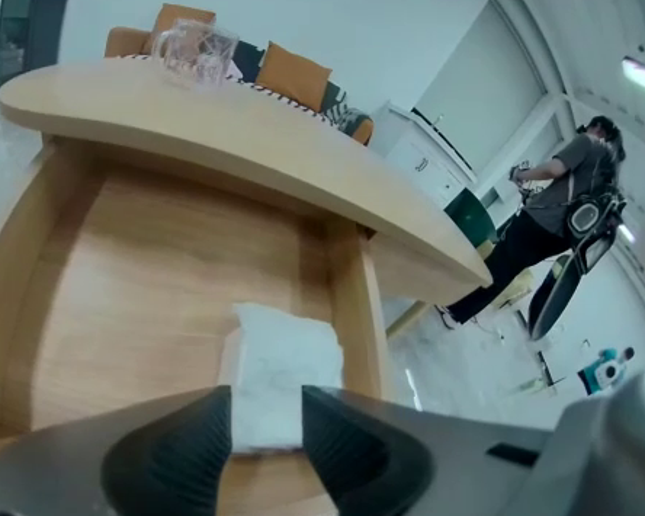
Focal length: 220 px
### Which would the camera see as farther away: pixel (202, 204) or pixel (131, 212)? Reply in plain English.
Pixel (202, 204) lies farther out.

### Which would the camera see as farther away: pixel (420, 313) or pixel (356, 314)? Reply in plain English.
Pixel (420, 313) lies farther out.

### Which would the camera see as farther away: pixel (301, 278) or pixel (225, 147)? Reply in plain English.
Pixel (301, 278) lies farther out.

### For this image, determine the depth of pixel (96, 207). No need to be exact. Reply in plain English.
Somewhere near 0.15 m.

